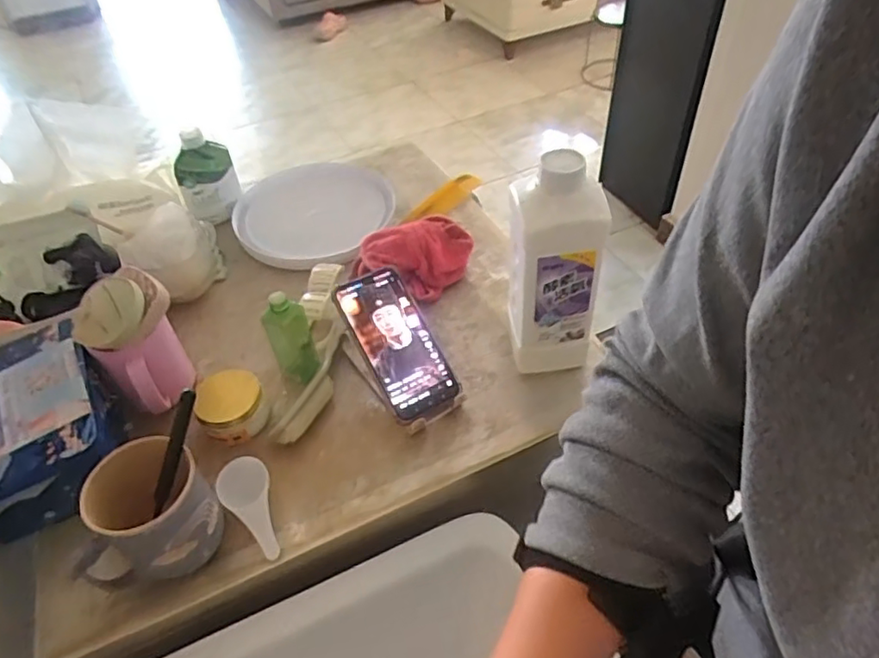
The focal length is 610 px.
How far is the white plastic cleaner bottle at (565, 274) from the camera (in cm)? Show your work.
Edges: (561, 148), (558, 370)
Physical size across the view ≈ 22.0 cm
Size in pixels = √((561 − 558)² + (370 − 148)²) = 222 px
Distance from the camera = focal length × physical size ÷ size in pixels = 610 × 22.0 ÷ 222 = 60.5 cm
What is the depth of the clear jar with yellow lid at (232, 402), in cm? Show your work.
Edges: (193, 407), (270, 407)
Physical size across the view ≈ 7.8 cm
Size in pixels = 270 − 193 = 77 px
Distance from the camera = focal length × physical size ÷ size in pixels = 610 × 7.8 ÷ 77 = 61.8 cm
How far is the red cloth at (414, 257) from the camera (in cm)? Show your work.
Edges: (356, 259), (469, 258)
Physical size across the view ≈ 14.3 cm
Size in pixels = √((469 − 356)² + (259 − 258)²) = 113 px
Distance from the camera = focal length × physical size ÷ size in pixels = 610 × 14.3 ÷ 113 = 77.2 cm
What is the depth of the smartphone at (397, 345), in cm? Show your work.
Edges: (360, 276), (435, 416)
Physical size across the view ≈ 16.6 cm
Size in pixels = √((435 − 360)² + (416 − 276)²) = 159 px
Distance from the camera = focal length × physical size ÷ size in pixels = 610 × 16.6 ÷ 159 = 63.7 cm
